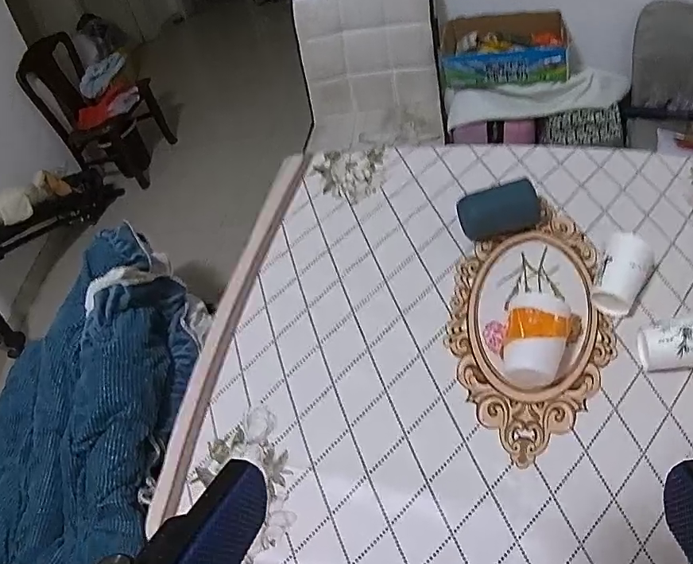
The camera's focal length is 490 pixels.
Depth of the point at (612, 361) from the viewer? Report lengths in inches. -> 20in
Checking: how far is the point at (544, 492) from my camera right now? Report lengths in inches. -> 17in
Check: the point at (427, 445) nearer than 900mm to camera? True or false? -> true
